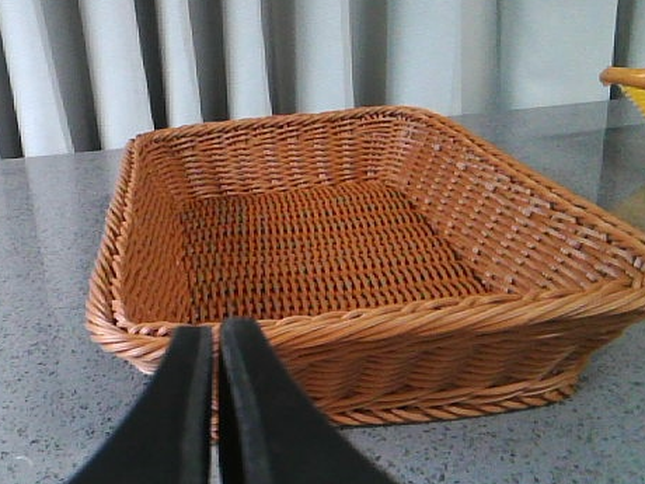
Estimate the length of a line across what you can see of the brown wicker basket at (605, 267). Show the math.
Actual size: about 26.5 cm
Edge pixels: (114, 196), (622, 330)
Apparent size = sqrt((622 - 114)^2 + (330 - 196)^2) = 525 px
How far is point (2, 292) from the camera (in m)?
0.445
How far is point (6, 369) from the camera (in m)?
0.360
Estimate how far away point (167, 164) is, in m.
0.542
